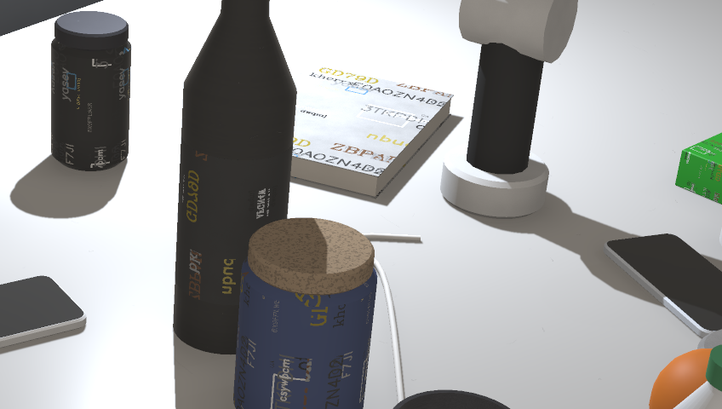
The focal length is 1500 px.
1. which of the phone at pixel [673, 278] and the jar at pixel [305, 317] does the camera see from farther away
phone
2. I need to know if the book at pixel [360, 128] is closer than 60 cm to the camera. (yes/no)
No.
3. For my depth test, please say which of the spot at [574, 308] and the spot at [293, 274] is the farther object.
spot at [574, 308]
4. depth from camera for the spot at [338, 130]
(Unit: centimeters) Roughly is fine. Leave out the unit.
137
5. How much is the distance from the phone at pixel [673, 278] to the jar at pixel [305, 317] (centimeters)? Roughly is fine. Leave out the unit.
40
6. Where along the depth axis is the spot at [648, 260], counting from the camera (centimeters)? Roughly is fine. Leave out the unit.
122
